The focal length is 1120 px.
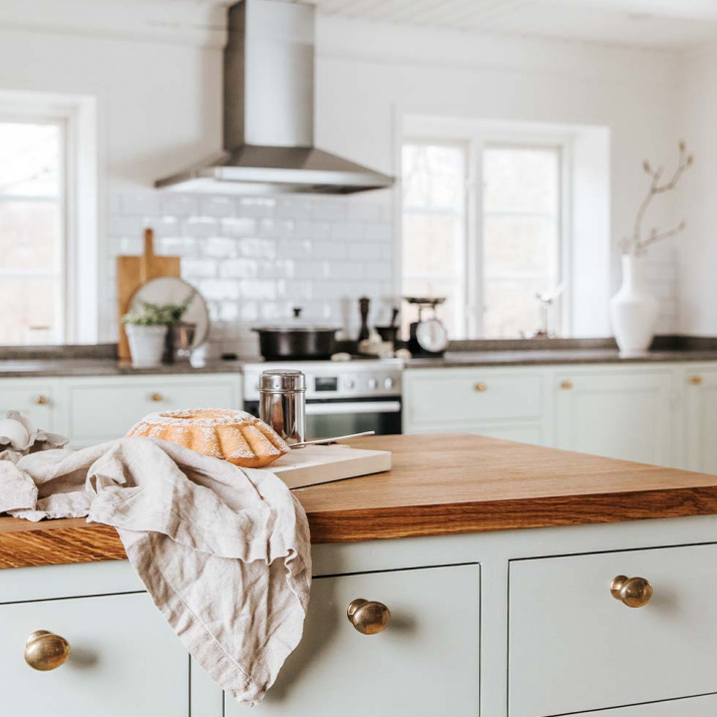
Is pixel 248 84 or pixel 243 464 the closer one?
pixel 243 464

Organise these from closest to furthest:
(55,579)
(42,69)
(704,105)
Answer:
(55,579) < (42,69) < (704,105)

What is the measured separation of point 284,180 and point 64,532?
11.9 feet

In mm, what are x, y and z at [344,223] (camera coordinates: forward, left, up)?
(5429, 68, 660)

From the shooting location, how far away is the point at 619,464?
1818 mm

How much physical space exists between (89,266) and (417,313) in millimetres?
1613

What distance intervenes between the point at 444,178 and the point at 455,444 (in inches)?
157

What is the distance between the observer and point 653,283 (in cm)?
608

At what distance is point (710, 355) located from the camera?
5392mm

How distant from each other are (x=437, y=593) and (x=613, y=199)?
4.80 metres

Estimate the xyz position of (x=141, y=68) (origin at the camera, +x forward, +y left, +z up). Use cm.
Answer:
(510, 99, 133)

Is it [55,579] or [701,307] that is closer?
[55,579]

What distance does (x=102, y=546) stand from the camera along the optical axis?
1265mm

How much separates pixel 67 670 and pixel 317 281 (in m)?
4.18

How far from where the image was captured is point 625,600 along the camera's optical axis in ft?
5.00

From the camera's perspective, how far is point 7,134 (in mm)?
5163

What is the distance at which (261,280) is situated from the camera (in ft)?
17.4

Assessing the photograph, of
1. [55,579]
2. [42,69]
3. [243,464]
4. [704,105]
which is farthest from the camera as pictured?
[704,105]

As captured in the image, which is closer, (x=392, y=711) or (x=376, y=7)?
(x=392, y=711)

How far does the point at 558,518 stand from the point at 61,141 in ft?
14.1

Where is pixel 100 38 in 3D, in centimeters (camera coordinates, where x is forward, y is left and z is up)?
(502, 116, 144)

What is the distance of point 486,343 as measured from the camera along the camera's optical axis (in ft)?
18.9

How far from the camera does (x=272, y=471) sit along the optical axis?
150 centimetres
